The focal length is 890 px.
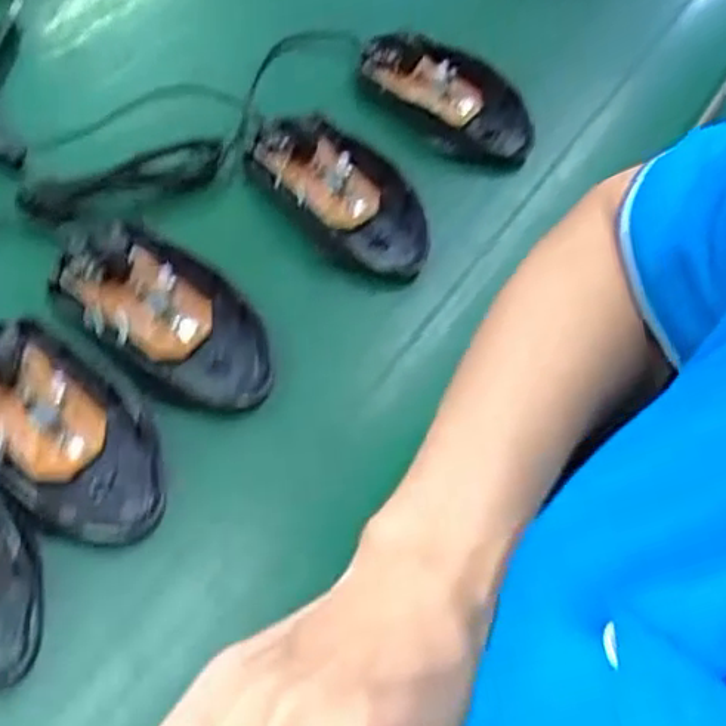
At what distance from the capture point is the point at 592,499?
0.268 meters

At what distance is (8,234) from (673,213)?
0.296 metres

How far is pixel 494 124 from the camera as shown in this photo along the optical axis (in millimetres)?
516

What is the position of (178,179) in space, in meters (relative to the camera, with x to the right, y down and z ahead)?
(-0.096, -0.095, 0.450)

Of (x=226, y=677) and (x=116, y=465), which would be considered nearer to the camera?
(x=226, y=677)

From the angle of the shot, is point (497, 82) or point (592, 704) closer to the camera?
point (592, 704)

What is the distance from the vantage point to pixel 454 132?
505 millimetres

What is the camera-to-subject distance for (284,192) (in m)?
0.455

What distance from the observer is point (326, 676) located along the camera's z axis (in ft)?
0.833

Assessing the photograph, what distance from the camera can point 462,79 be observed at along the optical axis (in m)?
0.525

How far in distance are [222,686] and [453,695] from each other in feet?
0.220

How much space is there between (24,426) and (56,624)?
0.205m

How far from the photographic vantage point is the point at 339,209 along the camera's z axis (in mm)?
459

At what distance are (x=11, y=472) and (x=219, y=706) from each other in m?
0.145

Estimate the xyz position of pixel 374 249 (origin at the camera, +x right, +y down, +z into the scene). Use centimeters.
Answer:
(0.6, -5.9, 45.7)

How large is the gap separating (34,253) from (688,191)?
0.952 feet

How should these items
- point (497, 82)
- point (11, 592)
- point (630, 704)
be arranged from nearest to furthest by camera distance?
point (630, 704), point (11, 592), point (497, 82)

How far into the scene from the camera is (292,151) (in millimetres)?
463

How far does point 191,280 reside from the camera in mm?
414

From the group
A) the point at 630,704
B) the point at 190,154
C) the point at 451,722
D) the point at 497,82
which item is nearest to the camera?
the point at 630,704

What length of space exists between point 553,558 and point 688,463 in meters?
0.049

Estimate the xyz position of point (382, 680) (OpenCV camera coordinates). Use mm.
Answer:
(5, 88, 253)

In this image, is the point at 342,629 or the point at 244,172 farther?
the point at 244,172
